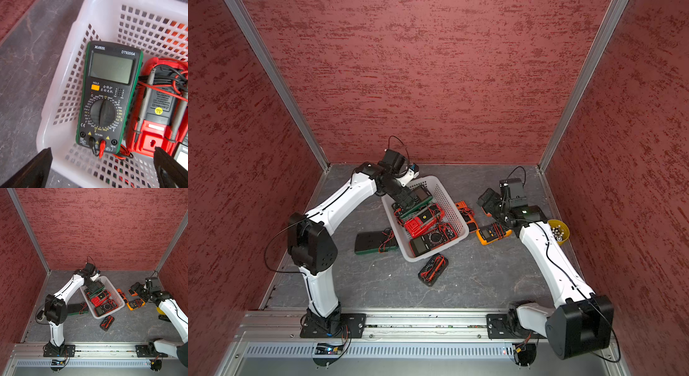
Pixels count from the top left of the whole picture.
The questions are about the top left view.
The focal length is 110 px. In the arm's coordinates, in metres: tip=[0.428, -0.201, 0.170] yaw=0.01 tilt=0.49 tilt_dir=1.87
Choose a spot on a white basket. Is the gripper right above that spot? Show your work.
White basket: at (147, 24)
Where the gripper would land: (109, 125)
Gap right in the picture ≈ 0.062 m
Gap up in the picture ≈ 0.150 m
Picture right, in the arm's axes = (cos(yaw), sin(yaw)) = (cos(0.01), sin(0.01)) = (1.000, 0.010)
Picture up, in the arm's axes = (-sin(yaw), cos(yaw)) = (-0.010, 1.000)
Move = gap right × picture right + gap up × picture up = 0.062 × (1.000, 0.010) + 0.150 × (-0.010, 1.000) = (0.060, 0.151) m
Goal = tip + move = (0.428, -0.201) + (0.060, 0.151) = (0.488, -0.050) m
Length of the move = √(0.060² + 0.151²) = 0.162 m
Lined up (within 0.02 m)? 0.162 ≥ 0.02, so no
